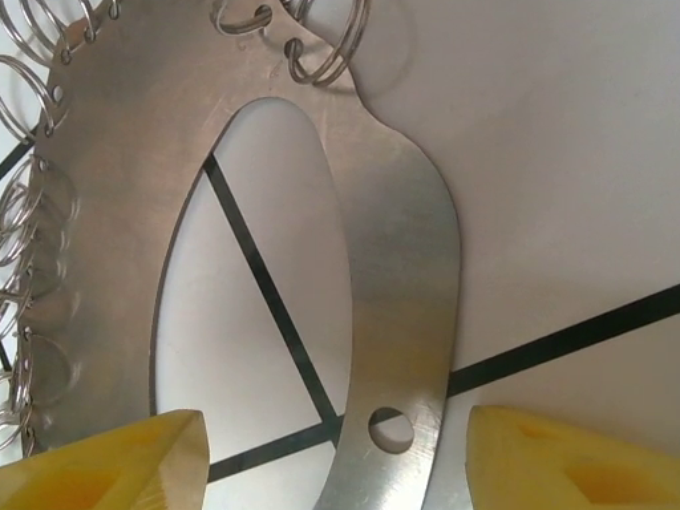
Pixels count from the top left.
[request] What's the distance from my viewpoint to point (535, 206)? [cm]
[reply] 8.5 centimetres
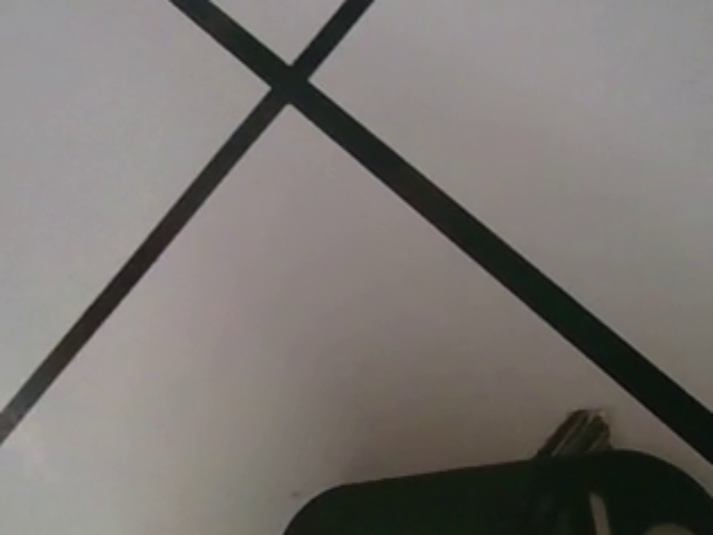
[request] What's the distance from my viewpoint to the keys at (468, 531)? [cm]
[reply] 9.7 centimetres
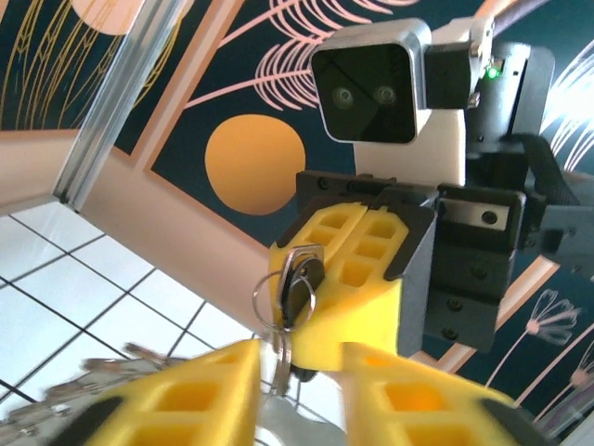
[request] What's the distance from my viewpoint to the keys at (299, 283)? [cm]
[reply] 11.3 centimetres
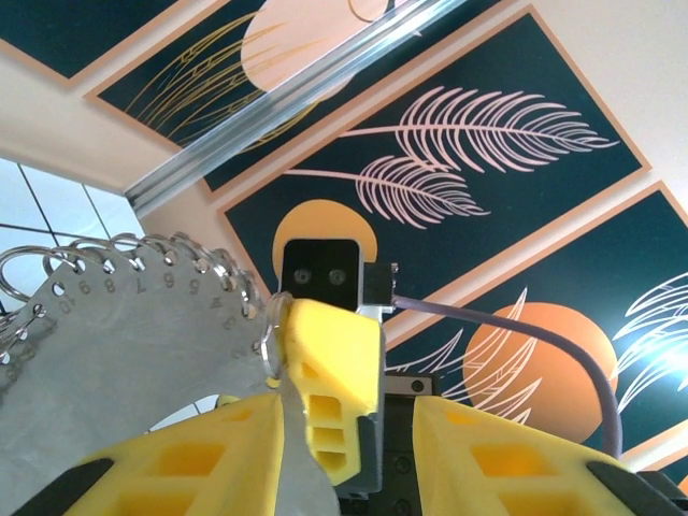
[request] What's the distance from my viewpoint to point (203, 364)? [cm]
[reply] 11.6 centimetres
